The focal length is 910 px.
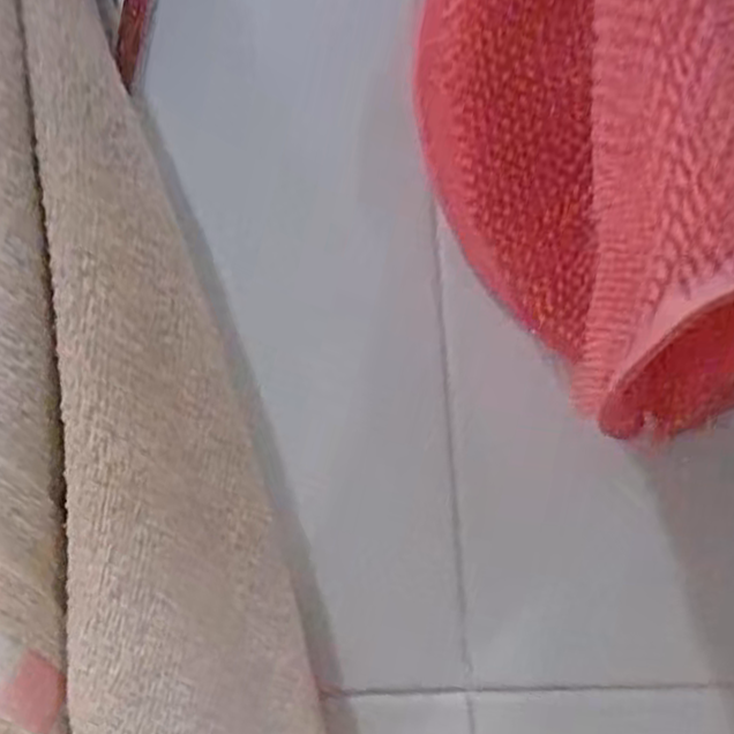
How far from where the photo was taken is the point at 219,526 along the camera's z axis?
34.3 centimetres

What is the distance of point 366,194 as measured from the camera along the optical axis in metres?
0.378

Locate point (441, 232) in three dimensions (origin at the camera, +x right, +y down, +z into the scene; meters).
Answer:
(0.026, -0.047, 0.360)

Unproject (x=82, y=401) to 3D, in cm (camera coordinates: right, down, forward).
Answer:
(-10.1, 1.3, 31.8)

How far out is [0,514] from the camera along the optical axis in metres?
0.313

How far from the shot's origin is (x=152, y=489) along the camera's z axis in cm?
32.3

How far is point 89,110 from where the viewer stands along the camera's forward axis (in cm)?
33.8

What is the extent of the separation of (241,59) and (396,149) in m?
0.092

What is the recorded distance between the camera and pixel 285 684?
356mm

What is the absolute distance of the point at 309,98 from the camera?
35.6 cm

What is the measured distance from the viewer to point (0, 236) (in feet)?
1.069

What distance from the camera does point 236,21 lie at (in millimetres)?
381

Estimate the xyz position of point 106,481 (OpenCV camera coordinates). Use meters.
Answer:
(-0.092, 0.041, 0.312)
